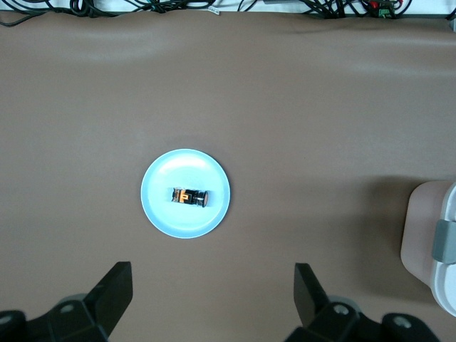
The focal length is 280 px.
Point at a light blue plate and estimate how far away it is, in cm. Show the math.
Position in the image: (186, 169)
Edge pixels: (140, 193), (229, 193)
Apparent span = 229 - 140 = 89 px
Real span ≈ 18.8 cm
Depth = focal length × real span / apparent span = 280 × 18.8 / 89 = 59.1 cm
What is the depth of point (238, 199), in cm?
58.7
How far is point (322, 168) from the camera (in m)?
0.579
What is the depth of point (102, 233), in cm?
59.9
